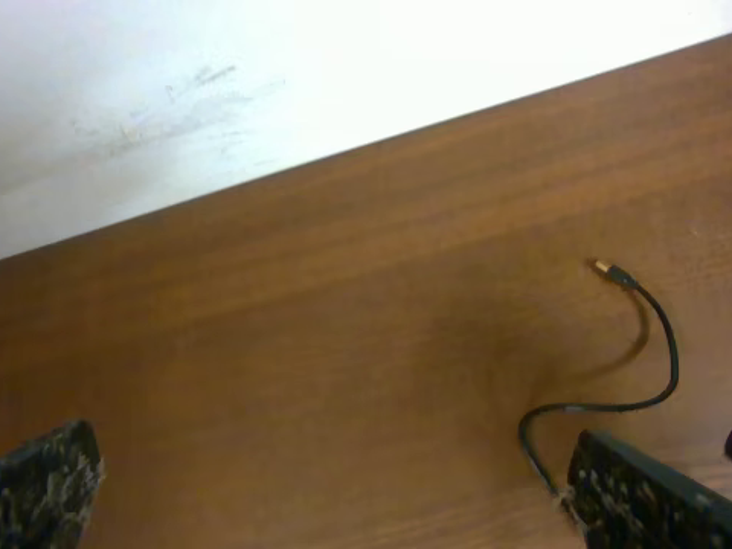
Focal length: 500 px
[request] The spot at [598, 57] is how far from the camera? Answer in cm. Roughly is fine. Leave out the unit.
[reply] 53
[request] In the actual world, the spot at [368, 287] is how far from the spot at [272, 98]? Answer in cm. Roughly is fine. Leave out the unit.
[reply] 21
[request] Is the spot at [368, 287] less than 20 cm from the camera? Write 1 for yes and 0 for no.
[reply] 0
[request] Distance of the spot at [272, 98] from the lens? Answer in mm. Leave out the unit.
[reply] 466
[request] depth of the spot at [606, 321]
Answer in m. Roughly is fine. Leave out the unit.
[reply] 0.47
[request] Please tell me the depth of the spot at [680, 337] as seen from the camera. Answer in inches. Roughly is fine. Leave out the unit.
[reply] 18
